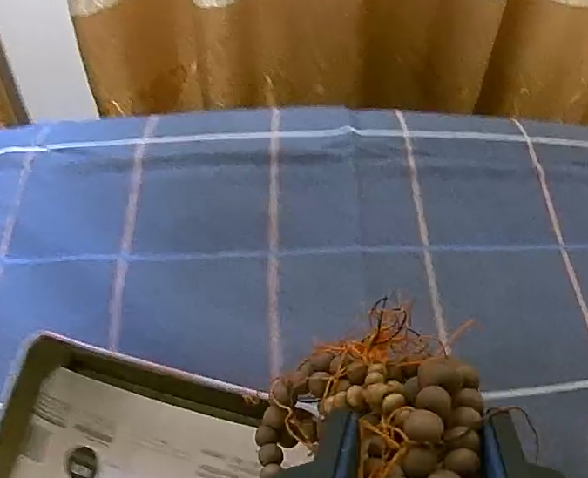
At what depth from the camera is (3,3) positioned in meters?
0.667

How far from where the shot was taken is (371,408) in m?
0.125

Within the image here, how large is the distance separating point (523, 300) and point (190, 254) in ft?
0.635

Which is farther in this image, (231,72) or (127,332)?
(231,72)

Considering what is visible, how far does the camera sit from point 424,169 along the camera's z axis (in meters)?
0.337

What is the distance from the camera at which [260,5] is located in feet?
2.004

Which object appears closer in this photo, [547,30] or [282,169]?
[282,169]

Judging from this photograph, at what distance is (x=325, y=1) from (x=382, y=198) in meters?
0.378

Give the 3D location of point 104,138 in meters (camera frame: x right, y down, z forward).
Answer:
(-0.136, -0.071, 0.360)

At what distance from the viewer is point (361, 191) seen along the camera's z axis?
1.075 ft

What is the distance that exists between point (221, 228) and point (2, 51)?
26.44 inches

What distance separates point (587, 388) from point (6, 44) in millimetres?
880

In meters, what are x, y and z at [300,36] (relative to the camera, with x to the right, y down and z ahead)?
(-0.001, -0.257, 0.650)

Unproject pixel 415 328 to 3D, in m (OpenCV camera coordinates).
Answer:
(0.064, 0.048, 0.276)

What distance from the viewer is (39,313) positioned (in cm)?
28.8

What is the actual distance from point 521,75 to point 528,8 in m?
0.111

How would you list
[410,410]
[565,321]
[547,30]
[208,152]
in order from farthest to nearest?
[547,30], [208,152], [565,321], [410,410]

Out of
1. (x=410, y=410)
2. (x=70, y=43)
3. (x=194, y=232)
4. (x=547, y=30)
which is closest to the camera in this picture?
(x=410, y=410)

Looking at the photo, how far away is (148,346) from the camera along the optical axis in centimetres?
27.5

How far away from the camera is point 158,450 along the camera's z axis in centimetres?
24.1

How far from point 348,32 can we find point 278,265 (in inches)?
17.43

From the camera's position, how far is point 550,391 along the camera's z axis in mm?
250

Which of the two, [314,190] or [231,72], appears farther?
[231,72]
